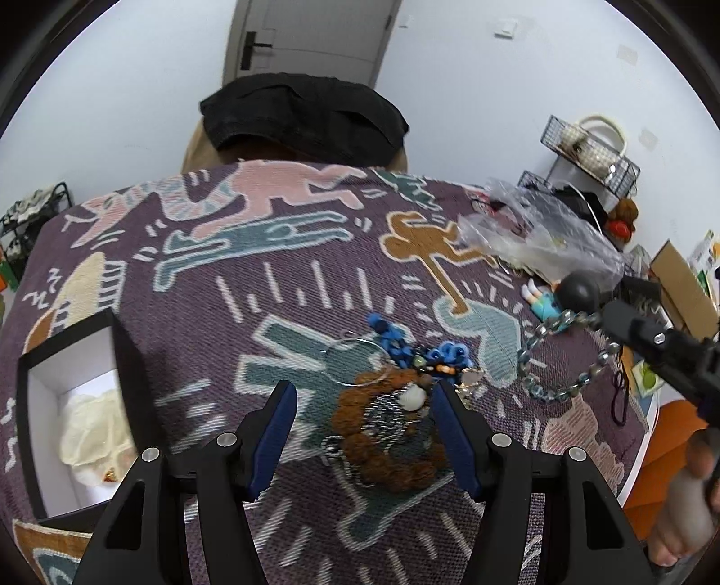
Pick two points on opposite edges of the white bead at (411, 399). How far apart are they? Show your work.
Actual span ≈ 1.8 cm
Edge pixels: (404, 409), (421, 387)
Span in the image = √((421 - 404)² + (409 - 387)²) = 28 px
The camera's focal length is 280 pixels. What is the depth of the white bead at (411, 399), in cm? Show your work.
Depth = focal length · actual span / span in the image = 280 · 1.8 / 28 = 18.0 cm
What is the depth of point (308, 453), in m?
0.157
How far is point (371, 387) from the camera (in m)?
0.177
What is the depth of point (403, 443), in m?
0.175
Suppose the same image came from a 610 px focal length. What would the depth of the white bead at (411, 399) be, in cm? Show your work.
Depth = focal length · actual span / span in the image = 610 · 1.8 / 28 = 39.2 cm
